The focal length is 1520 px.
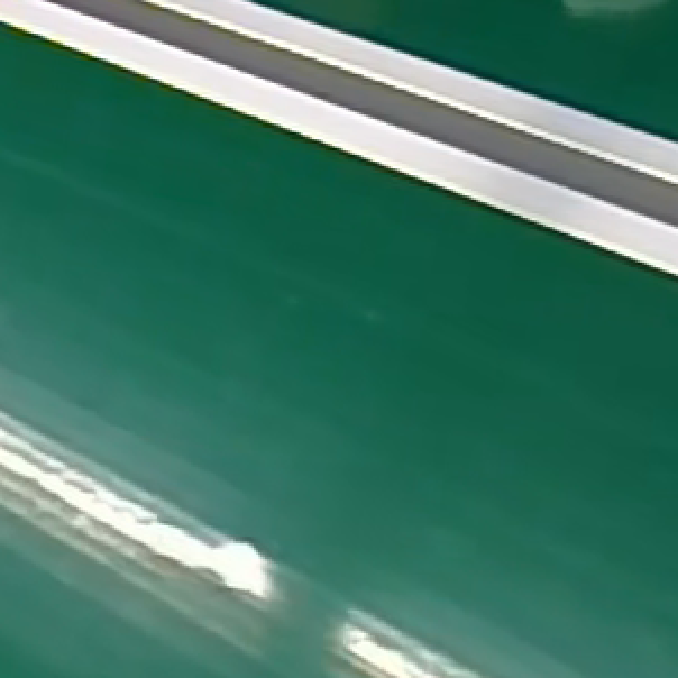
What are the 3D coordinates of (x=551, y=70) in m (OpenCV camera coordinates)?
(0.233, -0.294, 1.653)

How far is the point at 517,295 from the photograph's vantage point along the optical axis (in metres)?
0.783

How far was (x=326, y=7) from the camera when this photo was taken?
190.4 centimetres

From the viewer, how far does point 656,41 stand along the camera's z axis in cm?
158.3

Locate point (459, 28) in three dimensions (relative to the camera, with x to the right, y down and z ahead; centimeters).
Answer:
(13.7, -35.4, 171.4)

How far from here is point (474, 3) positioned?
66.16 inches

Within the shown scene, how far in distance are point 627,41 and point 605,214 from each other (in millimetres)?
842

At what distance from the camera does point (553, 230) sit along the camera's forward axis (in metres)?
0.802

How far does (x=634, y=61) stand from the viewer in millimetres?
1599

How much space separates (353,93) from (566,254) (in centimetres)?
20.4

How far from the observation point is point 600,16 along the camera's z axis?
5.237ft

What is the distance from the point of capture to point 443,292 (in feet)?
2.607

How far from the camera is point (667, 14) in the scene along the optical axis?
5.137 feet

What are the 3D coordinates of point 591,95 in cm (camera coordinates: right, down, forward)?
(27.4, -26.4, 163.7)
